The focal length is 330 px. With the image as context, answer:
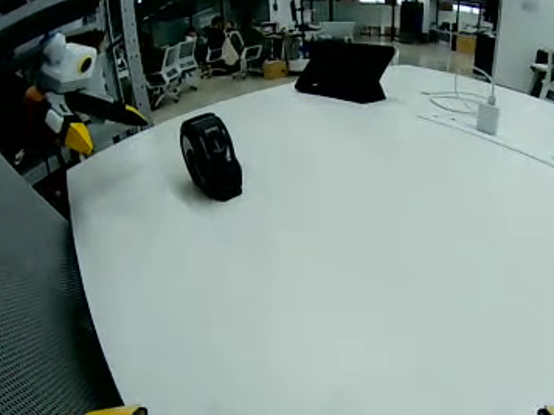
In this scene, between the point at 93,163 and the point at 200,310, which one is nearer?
the point at 200,310

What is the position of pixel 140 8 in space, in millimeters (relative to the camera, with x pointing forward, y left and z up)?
(5092, 2732, 3858)

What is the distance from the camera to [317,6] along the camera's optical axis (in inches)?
216.14

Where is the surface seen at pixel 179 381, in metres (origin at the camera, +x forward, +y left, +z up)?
(0.187, 0.068, -0.109)

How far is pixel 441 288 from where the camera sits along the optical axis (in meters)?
0.221

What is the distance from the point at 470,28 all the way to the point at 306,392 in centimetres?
659.8

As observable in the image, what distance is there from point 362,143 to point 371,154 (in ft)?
0.142

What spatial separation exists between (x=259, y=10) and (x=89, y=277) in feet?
22.141

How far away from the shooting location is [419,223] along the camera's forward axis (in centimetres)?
29.2

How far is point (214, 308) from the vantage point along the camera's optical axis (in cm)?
23.7

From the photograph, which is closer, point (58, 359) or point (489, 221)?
point (58, 359)

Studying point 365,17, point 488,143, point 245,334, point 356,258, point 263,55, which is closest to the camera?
point 245,334

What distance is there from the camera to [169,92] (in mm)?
4528

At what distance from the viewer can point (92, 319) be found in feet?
0.812

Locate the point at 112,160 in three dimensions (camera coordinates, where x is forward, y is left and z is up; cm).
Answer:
(57.7, 31.8, 9.9)

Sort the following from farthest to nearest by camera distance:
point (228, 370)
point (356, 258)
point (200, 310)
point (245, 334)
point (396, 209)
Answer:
point (396, 209), point (356, 258), point (200, 310), point (245, 334), point (228, 370)

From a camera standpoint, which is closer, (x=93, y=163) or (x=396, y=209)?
(x=396, y=209)

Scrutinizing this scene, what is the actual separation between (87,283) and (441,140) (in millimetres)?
512

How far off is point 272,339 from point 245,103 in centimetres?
65.2

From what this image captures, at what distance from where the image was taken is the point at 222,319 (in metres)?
0.227

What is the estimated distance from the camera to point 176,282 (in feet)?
0.877

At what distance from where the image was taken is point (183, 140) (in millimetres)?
377

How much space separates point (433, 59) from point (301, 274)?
573.7cm
